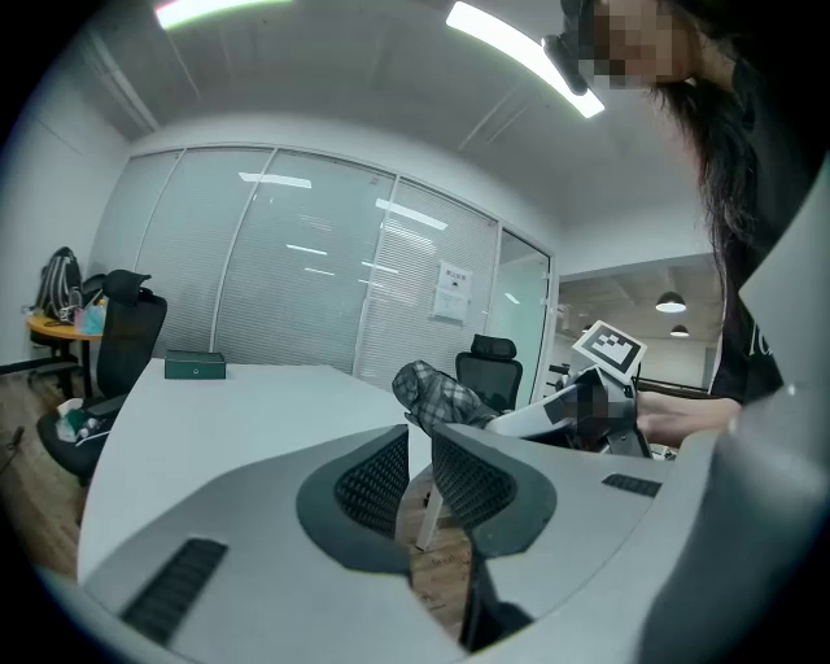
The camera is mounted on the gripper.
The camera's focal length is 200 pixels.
Question: From the image, estimate how long the printed sheet at pixel <449, 288> really is.
Answer: about 0.46 meters

